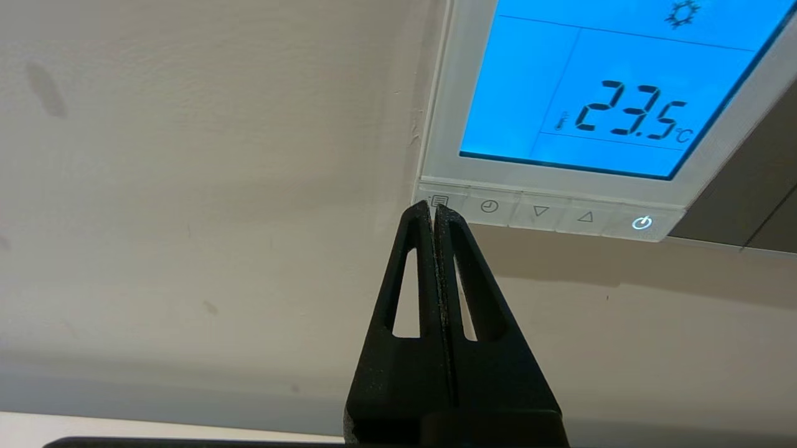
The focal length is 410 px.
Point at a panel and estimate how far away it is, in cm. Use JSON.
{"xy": [445, 111], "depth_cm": 10.5}
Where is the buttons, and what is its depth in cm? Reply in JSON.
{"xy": [540, 212], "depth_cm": 12.6}
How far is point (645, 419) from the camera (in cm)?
26.6
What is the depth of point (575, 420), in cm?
26.9
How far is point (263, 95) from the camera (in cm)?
12.1
